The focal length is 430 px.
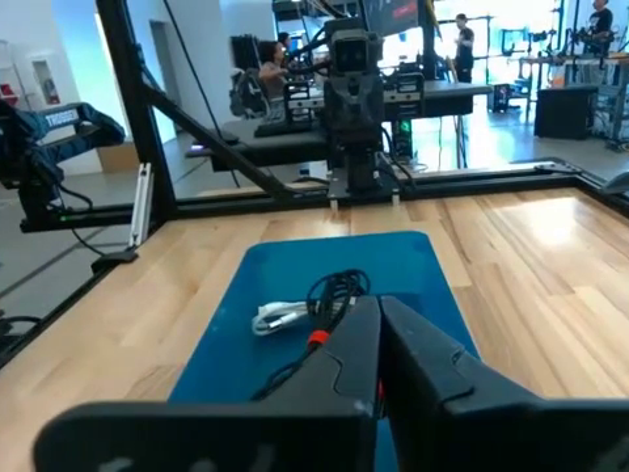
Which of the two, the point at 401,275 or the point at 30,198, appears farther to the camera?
the point at 30,198

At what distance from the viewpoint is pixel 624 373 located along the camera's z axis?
307 mm

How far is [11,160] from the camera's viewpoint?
2.429ft

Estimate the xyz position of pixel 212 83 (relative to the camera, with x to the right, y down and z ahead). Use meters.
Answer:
(-1.155, -1.752, 4.972)

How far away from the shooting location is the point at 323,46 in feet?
2.161

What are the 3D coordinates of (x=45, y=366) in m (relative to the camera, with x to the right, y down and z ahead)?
(-0.251, 0.122, 0.411)

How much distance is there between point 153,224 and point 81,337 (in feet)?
1.107

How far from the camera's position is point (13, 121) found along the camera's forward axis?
0.682 m

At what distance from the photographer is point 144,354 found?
0.409 m

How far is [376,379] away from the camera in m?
0.066

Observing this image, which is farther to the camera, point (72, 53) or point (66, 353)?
point (72, 53)

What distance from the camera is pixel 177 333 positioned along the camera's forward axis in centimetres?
43.5

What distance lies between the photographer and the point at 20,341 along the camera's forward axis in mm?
445

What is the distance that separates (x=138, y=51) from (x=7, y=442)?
21.98 inches

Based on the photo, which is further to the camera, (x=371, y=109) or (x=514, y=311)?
(x=371, y=109)

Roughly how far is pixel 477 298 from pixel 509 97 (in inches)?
202.59

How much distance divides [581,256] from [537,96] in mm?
4781

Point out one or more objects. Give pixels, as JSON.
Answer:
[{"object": "cables", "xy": [325, 300]}]
